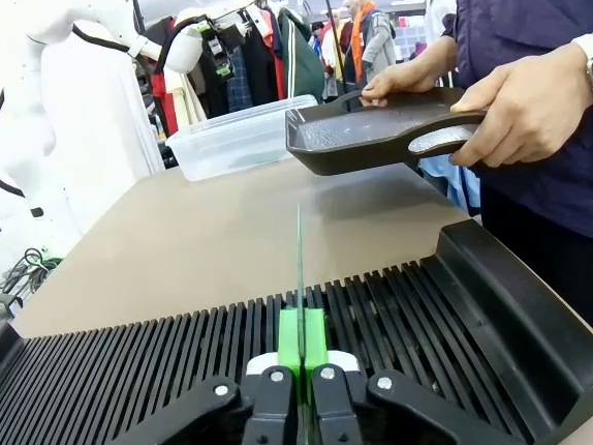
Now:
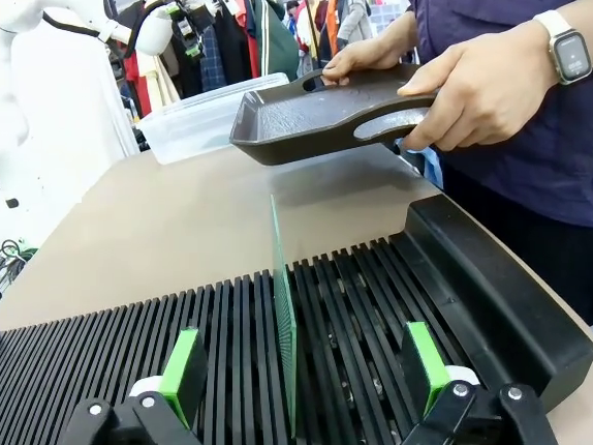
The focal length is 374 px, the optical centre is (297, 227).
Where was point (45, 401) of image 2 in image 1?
[71, 410]
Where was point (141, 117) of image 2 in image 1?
[167, 134]
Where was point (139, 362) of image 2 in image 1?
[170, 376]
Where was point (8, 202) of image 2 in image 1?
[33, 211]
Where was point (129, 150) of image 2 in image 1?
[154, 167]
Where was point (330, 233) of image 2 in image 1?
[360, 255]
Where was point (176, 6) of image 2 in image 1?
[207, 25]
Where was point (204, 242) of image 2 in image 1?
[234, 260]
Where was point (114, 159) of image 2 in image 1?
[139, 175]
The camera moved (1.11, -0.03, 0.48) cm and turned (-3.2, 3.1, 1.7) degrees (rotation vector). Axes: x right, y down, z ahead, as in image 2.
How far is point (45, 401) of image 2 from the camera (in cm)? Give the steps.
In image 1: (71, 410)
Lens distortion: too large to triangulate
Depth ≈ 21.4 cm
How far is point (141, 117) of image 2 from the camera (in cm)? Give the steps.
In image 1: (167, 134)
Lens distortion: too large to triangulate
Depth ≈ 194.3 cm
